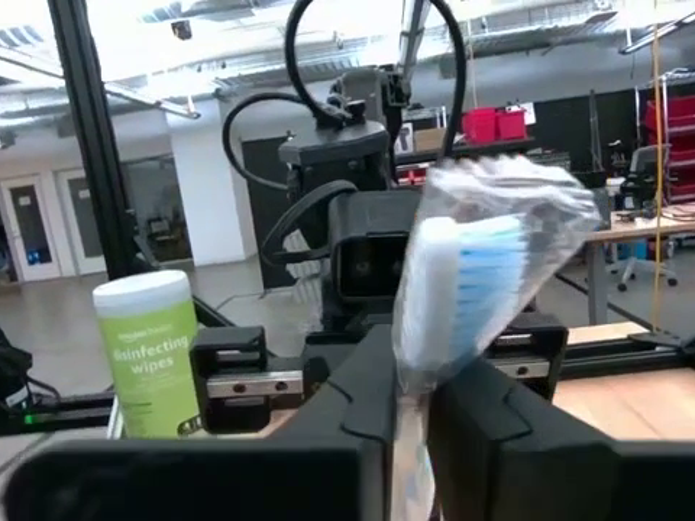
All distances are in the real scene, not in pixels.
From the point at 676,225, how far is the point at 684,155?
2.512 meters

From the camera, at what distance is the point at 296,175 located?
11.27 inches

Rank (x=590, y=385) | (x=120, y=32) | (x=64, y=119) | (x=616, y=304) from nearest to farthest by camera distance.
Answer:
(x=590, y=385)
(x=616, y=304)
(x=120, y=32)
(x=64, y=119)

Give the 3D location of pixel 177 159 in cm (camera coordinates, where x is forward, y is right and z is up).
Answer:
(534.1, -193.4, 114.6)

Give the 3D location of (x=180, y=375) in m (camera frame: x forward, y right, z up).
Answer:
(0.540, -0.193, -0.133)

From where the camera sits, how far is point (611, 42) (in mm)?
4716

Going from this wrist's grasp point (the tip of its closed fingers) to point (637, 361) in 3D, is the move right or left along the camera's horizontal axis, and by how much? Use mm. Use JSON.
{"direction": "right", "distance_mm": 364}

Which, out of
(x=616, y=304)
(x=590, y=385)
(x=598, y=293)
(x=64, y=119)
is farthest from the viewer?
(x=64, y=119)

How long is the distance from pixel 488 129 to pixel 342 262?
210.6 cm

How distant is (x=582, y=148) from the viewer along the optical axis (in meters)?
4.449

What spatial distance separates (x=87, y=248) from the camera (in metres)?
5.344

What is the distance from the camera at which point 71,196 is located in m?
5.212

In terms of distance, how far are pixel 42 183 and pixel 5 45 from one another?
2.020 m

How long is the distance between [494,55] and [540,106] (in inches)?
29.86

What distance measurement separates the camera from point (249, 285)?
15.626ft

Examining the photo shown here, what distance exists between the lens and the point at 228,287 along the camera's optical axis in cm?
480.9

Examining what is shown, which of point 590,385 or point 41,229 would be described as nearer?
point 590,385

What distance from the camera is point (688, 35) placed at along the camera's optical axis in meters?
4.582

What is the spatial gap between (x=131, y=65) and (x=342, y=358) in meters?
5.072

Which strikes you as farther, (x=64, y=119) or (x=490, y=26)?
(x=64, y=119)

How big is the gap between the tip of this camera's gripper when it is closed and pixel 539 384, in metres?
0.170

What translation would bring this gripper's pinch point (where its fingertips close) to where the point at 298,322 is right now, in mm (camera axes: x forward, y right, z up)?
(3520, -386, -458)

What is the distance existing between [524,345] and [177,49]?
16.271 ft

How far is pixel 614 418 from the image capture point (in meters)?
0.496

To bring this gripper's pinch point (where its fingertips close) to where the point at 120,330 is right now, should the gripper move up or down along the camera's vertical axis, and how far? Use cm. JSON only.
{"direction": "down", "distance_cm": 5.8}

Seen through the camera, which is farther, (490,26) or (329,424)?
(490,26)

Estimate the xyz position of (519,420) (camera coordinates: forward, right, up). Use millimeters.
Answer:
(61, 23, -21)
